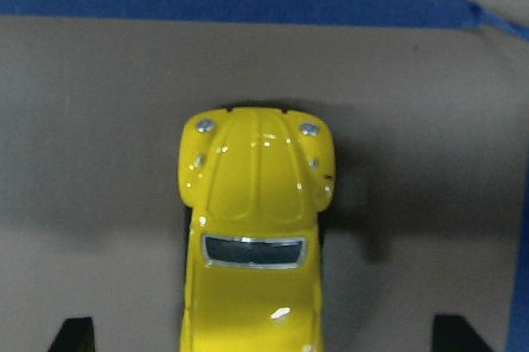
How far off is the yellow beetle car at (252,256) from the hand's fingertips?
roughly 20 mm
